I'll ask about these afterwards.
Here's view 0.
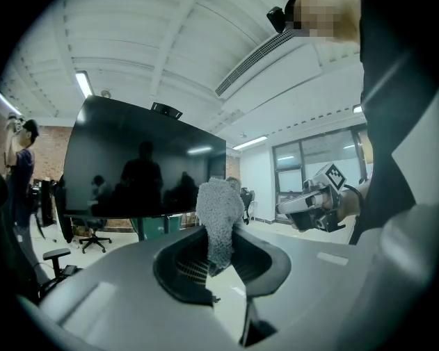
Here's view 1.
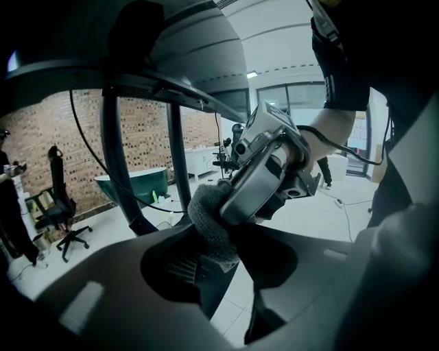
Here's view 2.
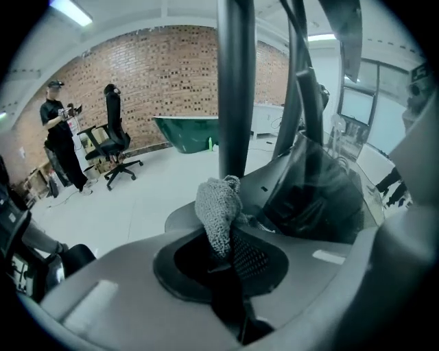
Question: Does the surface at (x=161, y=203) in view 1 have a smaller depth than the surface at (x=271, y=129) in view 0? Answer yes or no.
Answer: yes

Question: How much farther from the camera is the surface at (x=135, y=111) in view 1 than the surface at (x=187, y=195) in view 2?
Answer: 0.519 metres

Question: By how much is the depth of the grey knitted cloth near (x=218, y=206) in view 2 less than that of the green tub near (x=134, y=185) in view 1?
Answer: 1.228 metres

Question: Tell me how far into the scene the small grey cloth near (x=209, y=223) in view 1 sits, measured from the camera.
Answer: about 0.081 metres

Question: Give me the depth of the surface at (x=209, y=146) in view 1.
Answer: about 3.283 metres

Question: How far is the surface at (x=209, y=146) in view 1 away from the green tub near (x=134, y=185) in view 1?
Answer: about 2.429 metres

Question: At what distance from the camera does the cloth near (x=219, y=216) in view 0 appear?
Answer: about 0.094 metres

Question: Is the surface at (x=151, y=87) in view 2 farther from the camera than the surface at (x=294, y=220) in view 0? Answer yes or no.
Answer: yes

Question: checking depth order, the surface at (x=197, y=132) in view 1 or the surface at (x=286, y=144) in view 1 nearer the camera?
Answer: the surface at (x=286, y=144) in view 1

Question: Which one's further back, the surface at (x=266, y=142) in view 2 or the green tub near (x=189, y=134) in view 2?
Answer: the surface at (x=266, y=142) in view 2

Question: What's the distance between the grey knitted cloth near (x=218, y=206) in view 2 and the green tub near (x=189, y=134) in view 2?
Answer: about 1.620 metres

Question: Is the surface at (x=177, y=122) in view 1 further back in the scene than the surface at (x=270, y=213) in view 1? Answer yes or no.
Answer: yes

